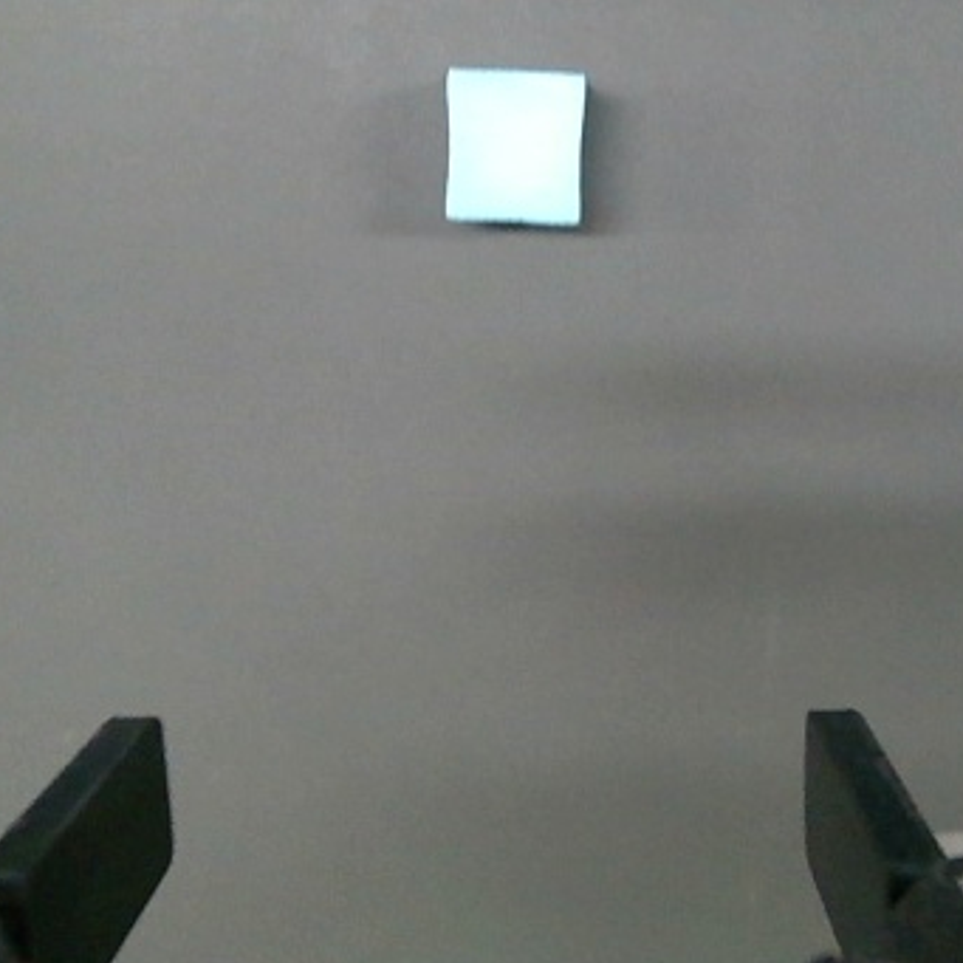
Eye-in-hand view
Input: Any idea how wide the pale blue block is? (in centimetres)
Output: roughly 5.5 centimeters
